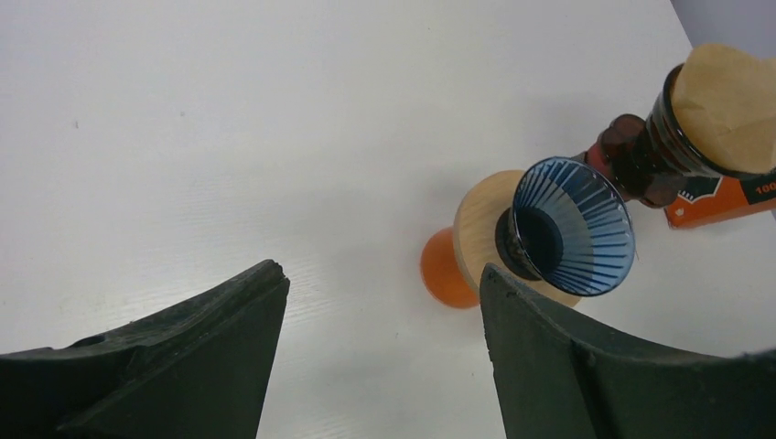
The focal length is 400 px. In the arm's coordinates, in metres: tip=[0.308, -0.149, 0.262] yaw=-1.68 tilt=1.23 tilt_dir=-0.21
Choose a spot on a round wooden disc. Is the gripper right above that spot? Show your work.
Round wooden disc: at (486, 201)
Going straight down, the gripper lands at: (315, 322)
Error right in the picture ≈ 0.110 m
Error up in the picture ≈ 0.082 m
Picture right, in the arm's axes = (cos(yaw), sin(yaw)) = (cos(-1.68), sin(-1.68)) = (-0.109, -0.994)
Picture up, in the arm's axes = (-sin(yaw), cos(yaw)) = (0.994, -0.109)
Move = error right * picture right + error up * picture up = 0.110 * (-0.109, -0.994) + 0.082 * (0.994, -0.109) = (0.070, -0.118) m
New position = tip + move = (0.308, -0.149) + (0.070, -0.118) = (0.378, -0.267) m
Distance to move = sqrt(0.070^2 + (-0.118)^2) = 0.137 m
Lined up (within 0.02 m)? 0.137 >= 0.02, so no
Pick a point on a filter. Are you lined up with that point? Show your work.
Filter: at (564, 229)
Going straight down, the gripper lands at: (315, 322)
Error right in the picture ≈ 0.172 m
Error up in the picture ≈ 0.065 m
Picture right, in the arm's axes = (cos(yaw), sin(yaw)) = (cos(-1.68), sin(-1.68)) = (-0.109, -0.994)
Picture up, in the arm's axes = (-sin(yaw), cos(yaw)) = (0.994, -0.109)
Move = error right * picture right + error up * picture up = 0.172 * (-0.109, -0.994) + 0.065 * (0.994, -0.109) = (0.046, -0.178) m
New position = tip + move = (0.308, -0.149) + (0.046, -0.178) = (0.354, -0.327) m
Distance to move = sqrt(0.046^2 + (-0.178)^2) = 0.184 m
Lined up (within 0.02 m)? 0.184 >= 0.02, so no
